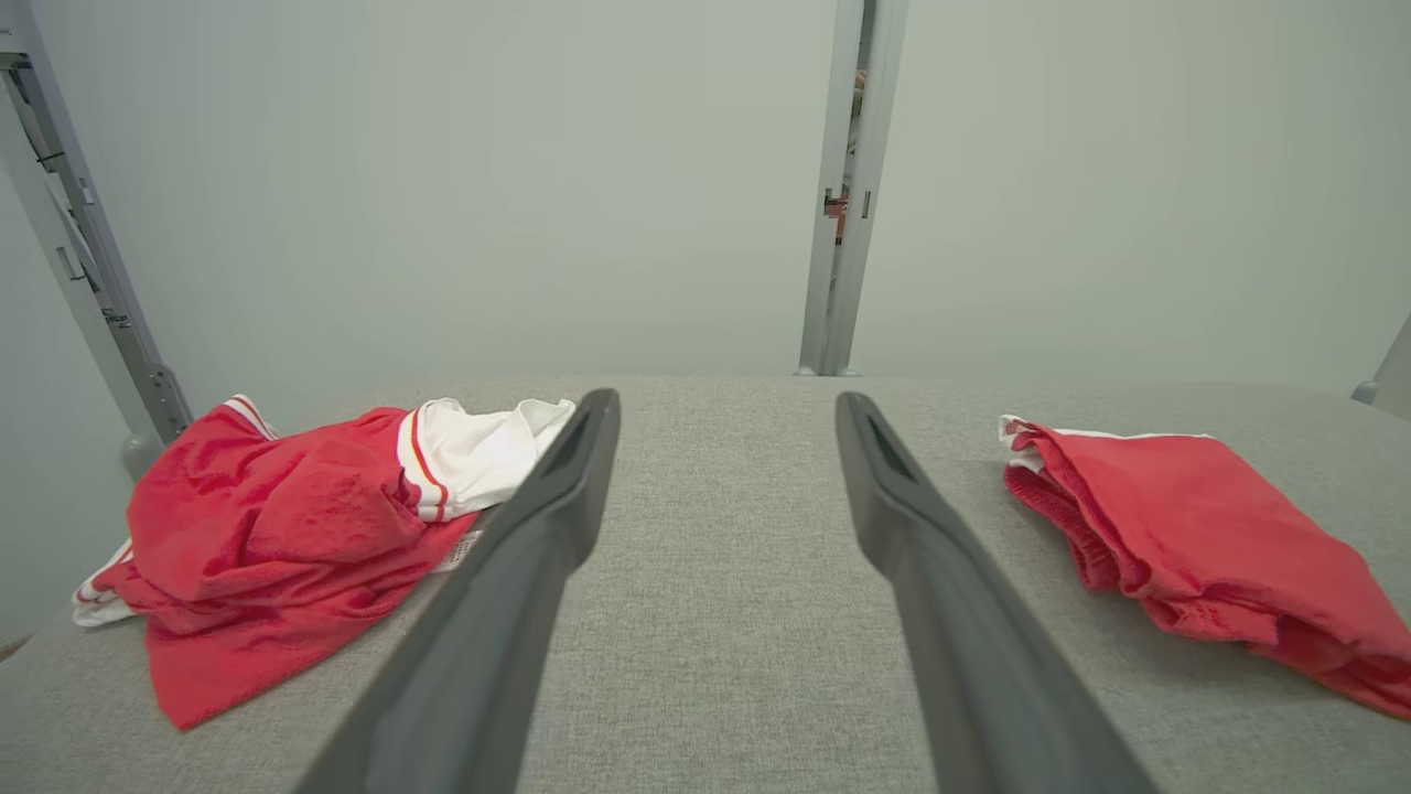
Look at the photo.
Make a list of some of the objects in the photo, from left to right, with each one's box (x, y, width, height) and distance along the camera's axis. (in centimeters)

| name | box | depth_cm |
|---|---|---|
| red folded cloth | [76, 397, 401, 332] | 22.2 |
| red folded cloth | [1000, 416, 411, 303] | 24.3 |

